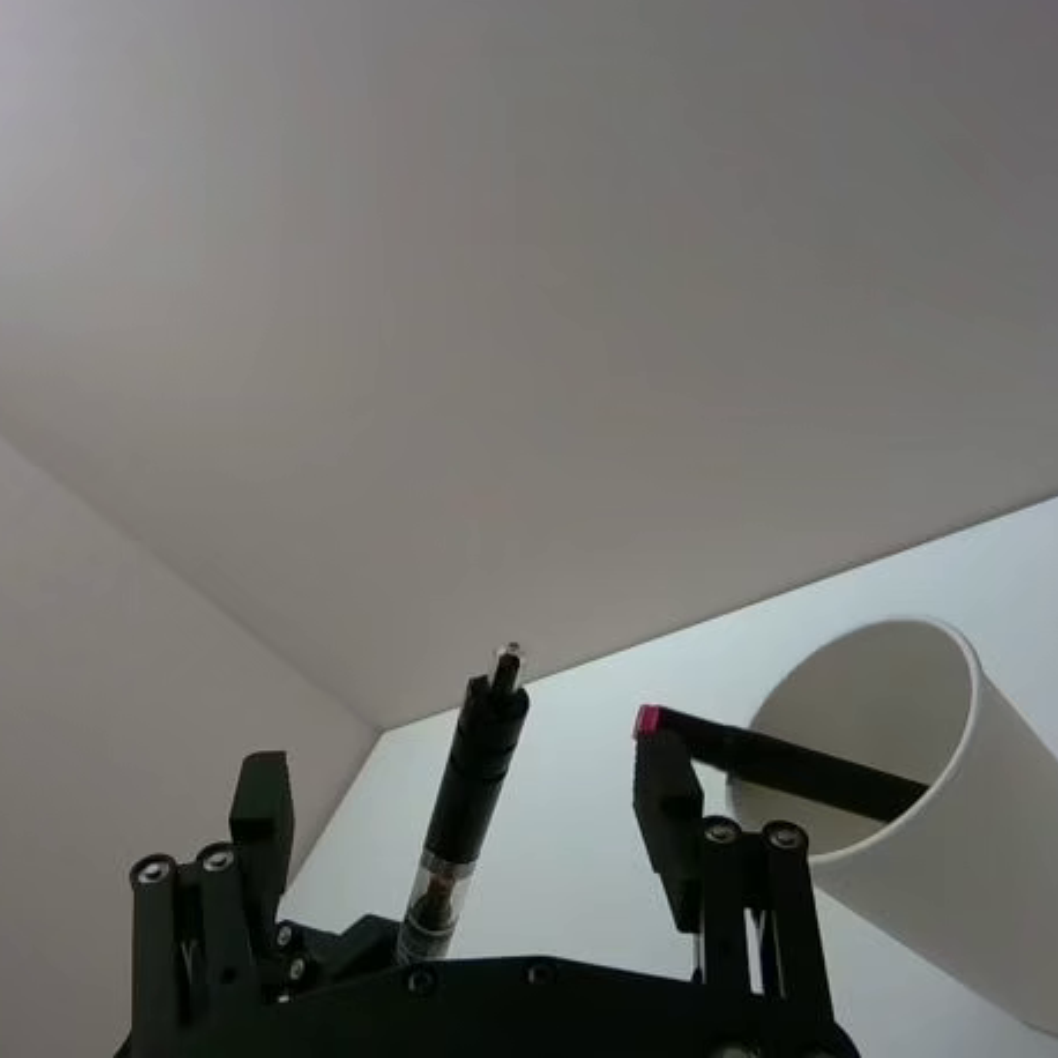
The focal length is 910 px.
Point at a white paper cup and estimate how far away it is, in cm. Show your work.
Pixel: (1003, 878)
Opposite edges: (882, 928), (1052, 758)
Apparent size = √((1052 - 882)² + (928 - 758)²) = 240 px
Actual size ≈ 6.8 cm
Depth = focal length × actual size / apparent size = 910 × 6.8 / 240 = 25.8 cm
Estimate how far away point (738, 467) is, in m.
0.52
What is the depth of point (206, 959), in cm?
13.9
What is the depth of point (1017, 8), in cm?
31.3
